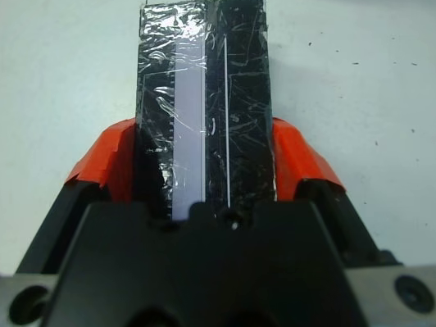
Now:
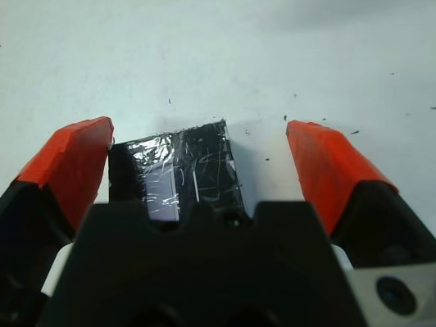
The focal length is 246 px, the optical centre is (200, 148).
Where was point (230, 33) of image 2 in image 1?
[269, 6]
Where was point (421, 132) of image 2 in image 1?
[382, 98]
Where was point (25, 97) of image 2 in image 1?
[101, 8]
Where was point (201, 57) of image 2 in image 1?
hidden
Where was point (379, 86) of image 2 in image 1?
[362, 64]
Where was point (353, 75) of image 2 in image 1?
[347, 54]
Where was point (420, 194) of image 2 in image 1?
[369, 134]
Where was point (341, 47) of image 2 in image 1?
[344, 35]
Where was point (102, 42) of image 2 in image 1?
out of view
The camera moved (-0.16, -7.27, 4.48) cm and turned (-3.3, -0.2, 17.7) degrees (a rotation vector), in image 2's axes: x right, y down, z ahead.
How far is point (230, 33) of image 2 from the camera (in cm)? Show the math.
Same point in image 1: (269, 6)
Lens distortion: small
With the camera's turn undone = (269, 6) rotated by (3.3, 0.2, -17.7) degrees = (222, -29)
Disparity in y = -29 - 33 = -62 px
Pixels from centre = -29 - 148 = -177 px
Depth = (focal length * move down - pixels from centre * move ahead) / disparity = (246 * (-7.27) - (-177) * 4.48) / (-62) = (-1788.42 - (-792.96)) / (-62) = -995.46 / (-62) = 16.1 cm
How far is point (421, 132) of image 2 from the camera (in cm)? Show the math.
Same point in image 1: (382, 98)
Lens distortion: small
With the camera's turn undone = (382, 98) rotated by (3.3, 0.2, -17.7) degrees = (360, 28)
Disparity in y = 28 - 132 = -104 px
Pixels from centre = 28 - 148 = -120 px
Depth = (focal length * move down - pixels from centre * move ahead) / disparity = (246 * (-7.27) - (-120) * 4.48) / (-104) = (-1788.42 - (-537.6)) / (-104) = -1250.82 / (-104) = 12.0 cm
